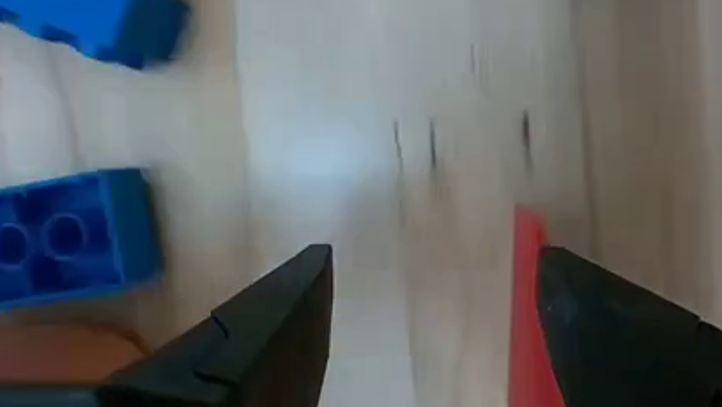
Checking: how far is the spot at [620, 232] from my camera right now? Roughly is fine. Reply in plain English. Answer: The z-distance from the camera to the spot at [620, 232] is 16 centimetres.
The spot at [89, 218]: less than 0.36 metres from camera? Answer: yes
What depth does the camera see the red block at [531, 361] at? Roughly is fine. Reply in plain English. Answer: The red block at [531, 361] appears at a camera distance of 15 centimetres.
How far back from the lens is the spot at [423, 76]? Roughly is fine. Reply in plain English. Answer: The estimated depth of the spot at [423, 76] from the camera is 16 centimetres.
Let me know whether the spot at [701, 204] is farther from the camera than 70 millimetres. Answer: yes
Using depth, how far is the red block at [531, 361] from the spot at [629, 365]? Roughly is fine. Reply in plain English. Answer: The red block at [531, 361] and the spot at [629, 365] are 7 centimetres apart.
